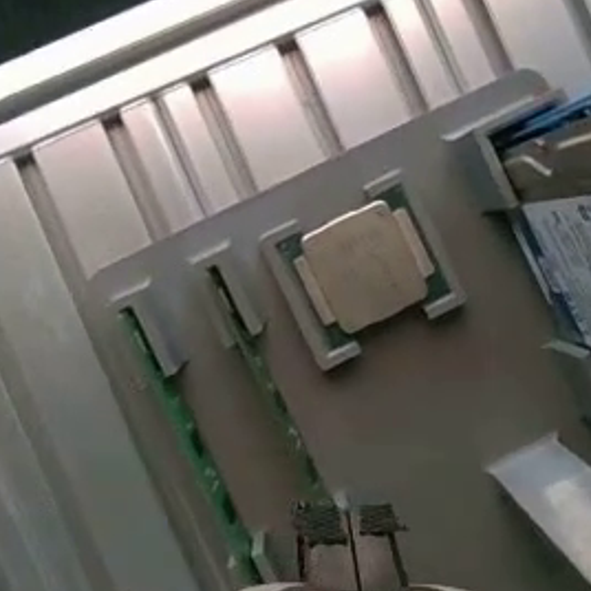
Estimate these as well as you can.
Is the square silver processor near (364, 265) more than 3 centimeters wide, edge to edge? yes
